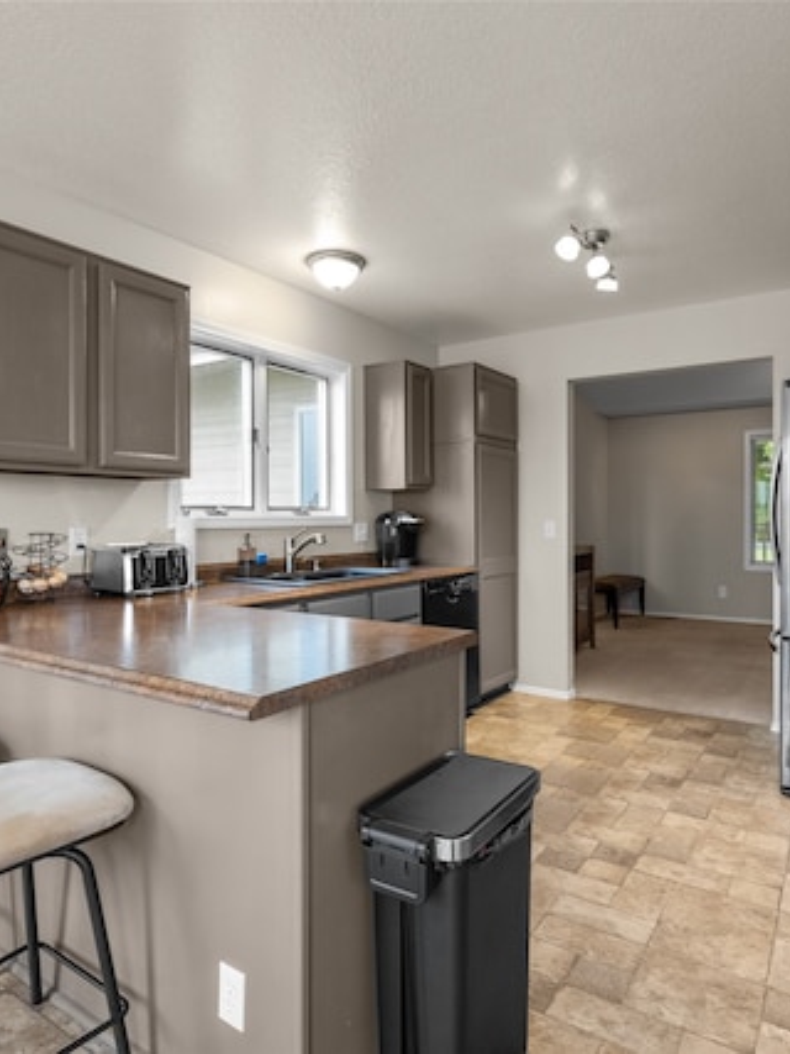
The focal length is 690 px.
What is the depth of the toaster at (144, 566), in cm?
269.7
